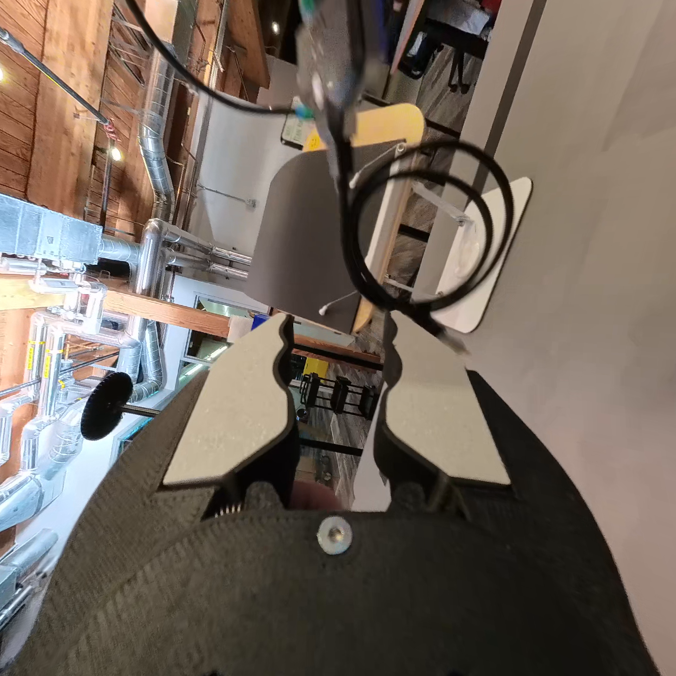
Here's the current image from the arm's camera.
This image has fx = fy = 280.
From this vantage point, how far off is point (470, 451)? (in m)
0.07 m
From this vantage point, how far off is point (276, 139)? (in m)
4.29 m
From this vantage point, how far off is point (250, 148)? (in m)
4.27 m
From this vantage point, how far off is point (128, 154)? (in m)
3.52 m
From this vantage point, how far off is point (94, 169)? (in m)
3.07 m
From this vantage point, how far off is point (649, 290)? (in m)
0.22 m
